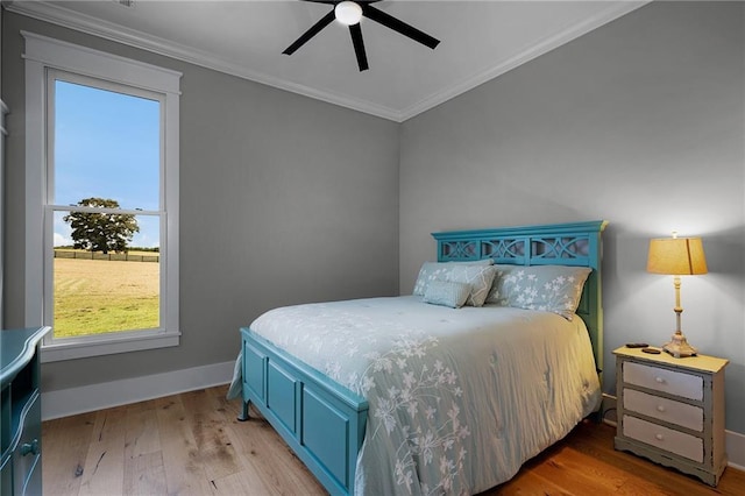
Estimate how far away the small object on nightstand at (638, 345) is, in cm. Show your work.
Edges: (625, 345), (649, 345)
Actual size ≈ 15.7 cm
Apparent size = 649 − 625 = 24 px
Focal length ≈ 360 px
Distance from the camera = focal length × actual size / apparent size = 360 × 15.7 / 24 = 235.5 cm
